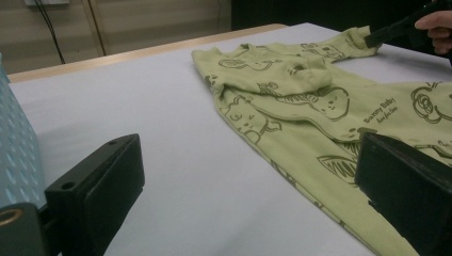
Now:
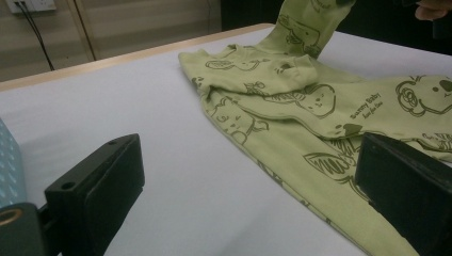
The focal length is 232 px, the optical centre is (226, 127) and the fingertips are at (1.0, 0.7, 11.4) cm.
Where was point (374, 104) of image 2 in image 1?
[389, 108]
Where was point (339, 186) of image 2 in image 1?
[353, 189]
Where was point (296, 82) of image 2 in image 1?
[310, 84]
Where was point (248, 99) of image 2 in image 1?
[261, 99]
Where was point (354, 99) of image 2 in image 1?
[368, 103]
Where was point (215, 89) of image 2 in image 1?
[229, 87]
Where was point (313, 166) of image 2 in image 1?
[327, 169]
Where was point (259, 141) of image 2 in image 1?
[273, 141]
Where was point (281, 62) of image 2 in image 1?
[295, 63]
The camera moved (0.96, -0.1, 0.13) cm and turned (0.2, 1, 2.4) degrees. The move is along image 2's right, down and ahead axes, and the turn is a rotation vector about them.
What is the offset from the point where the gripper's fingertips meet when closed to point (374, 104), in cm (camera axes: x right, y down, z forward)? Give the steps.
Same point in image 1: (389, 108)
Lens distortion: small
Corrected for the turn = (389, 108) rotated by (-0.2, -1, -2.4) degrees = (382, 102)
Shift in x = 382 - 374 = 8 px, too small to triangulate
Depth ~ 26.0 cm
Right of the camera ~ 16.8 cm
Down from the camera ~ -2.7 cm
From the fingertips = (right, down, depth) - fingertips = (16.8, -2.7, 26.0) - (1.0, 0.7, 11.4) = (15.8, -3.4, 14.6) cm
Between the fingers? no
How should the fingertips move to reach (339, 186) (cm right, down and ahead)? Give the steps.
Same point in image 1: (353, 189)
Lens distortion: small
Corrected for the turn = (353, 189) rotated by (-0.2, -1, -2.4) degrees = (350, 184)
Shift in x = 350 - 339 = 11 px
Pixels from centre = 350 - 226 = 124 px
Depth = (focal length * move right - pixels from centre * move ahead) / shift = (232 * 0.96 - 124 * 0.13) / 11 = (222.72 - 16.12) / 11 = 206.6 / 11 = 18.8 cm
Right of the camera = (x - centre x) * depth / focal length = (339 - 226) * 18.8 / 232 = 9.2 cm
Down from the camera = (y - centre y) * depth / focal length = (186 - 127) * 18.8 / 232 = 4.8 cm
From the fingertips = (right, down, depth) - fingertips = (9.2, 4.8, 18.8) - (1.0, 0.7, 11.4) = (8.2, 4.1, 7.4) cm
Between the fingers? no
